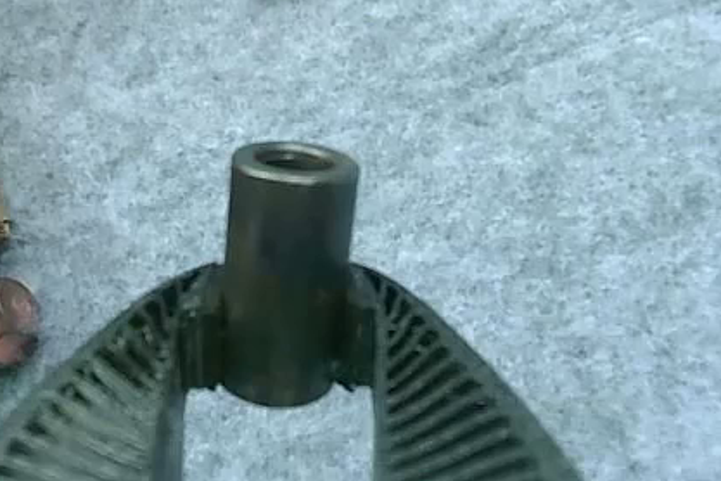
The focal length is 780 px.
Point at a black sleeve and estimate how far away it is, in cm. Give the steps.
Location: (293, 258)
Edges: (274, 406), (296, 142)
Span in the image = √((296 - 274)² + (406 - 142)²) = 265 px
True span ≈ 3.7 cm
Distance = focal length · true span / span in the image = 780 · 3.7 / 265 = 10.9 cm
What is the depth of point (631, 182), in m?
0.161
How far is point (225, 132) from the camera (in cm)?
18.2
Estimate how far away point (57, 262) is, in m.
0.182
